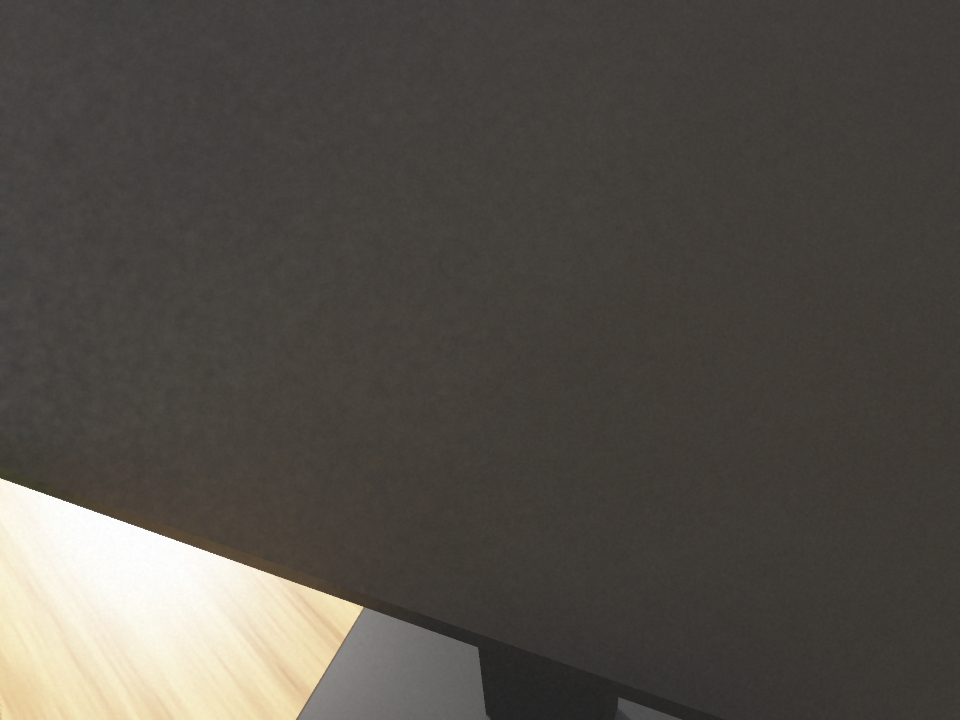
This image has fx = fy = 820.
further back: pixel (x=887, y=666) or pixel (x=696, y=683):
Pixel (x=696, y=683)
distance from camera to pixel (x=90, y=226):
25.6 cm
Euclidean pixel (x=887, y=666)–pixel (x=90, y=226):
27.0 cm
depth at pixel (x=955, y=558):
20.0 cm
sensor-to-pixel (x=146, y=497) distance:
35.8 cm
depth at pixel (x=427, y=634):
41.2 cm
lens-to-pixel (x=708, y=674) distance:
27.1 cm
